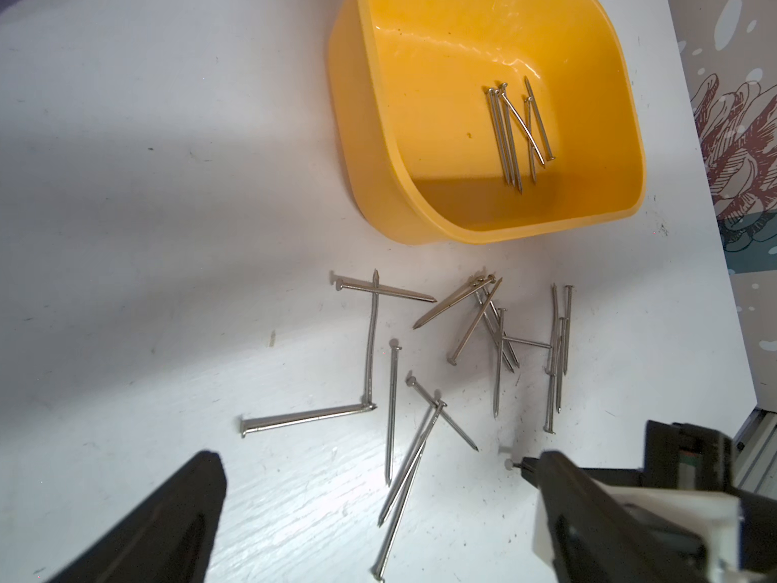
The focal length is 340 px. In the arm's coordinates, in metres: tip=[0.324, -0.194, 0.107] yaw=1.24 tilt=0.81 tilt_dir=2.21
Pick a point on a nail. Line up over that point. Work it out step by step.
Nail: pixel (259, 424)
Where the gripper would land: (290, 408)
Offset right in the picture ≈ -0.015 m
Offset up in the picture ≈ -0.006 m
Picture right, in the arm's axes = (cos(yaw), sin(yaw)) = (cos(1.24), sin(1.24)) = (0.325, 0.946)
Picture up, in the arm's axes = (-sin(yaw), cos(yaw)) = (-0.946, 0.325)
Move = offset right × picture right + offset up × picture up = -0.015 × (0.325, 0.946) + (-0.006) × (-0.946, 0.325) = (0.001, -0.016) m
Goal = tip + move = (0.324, -0.194) + (0.001, -0.016) = (0.325, -0.210) m
Distance to move = √(0.001² + (-0.016)²) = 0.016 m
Lined up before the move (within 0.02 m)? 0.016 < 0.02, so yes
